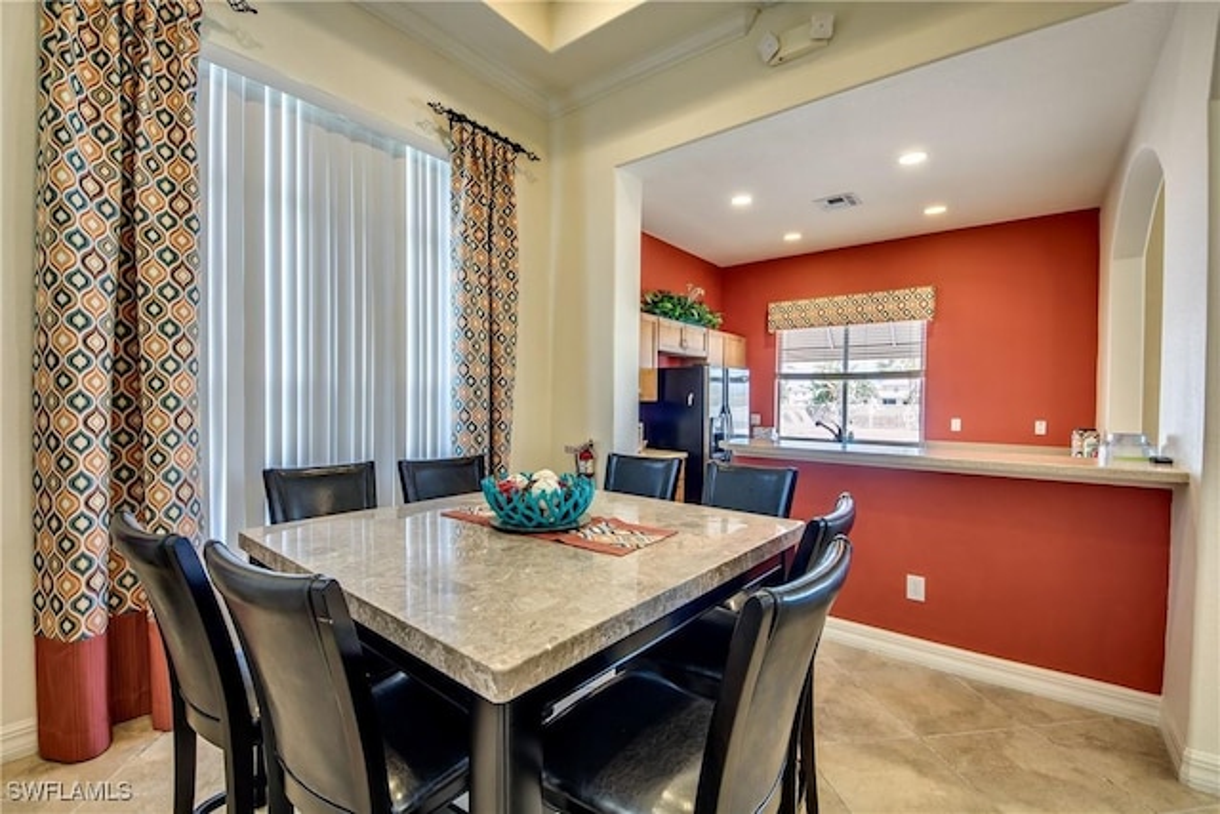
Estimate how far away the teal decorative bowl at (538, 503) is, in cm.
156.2
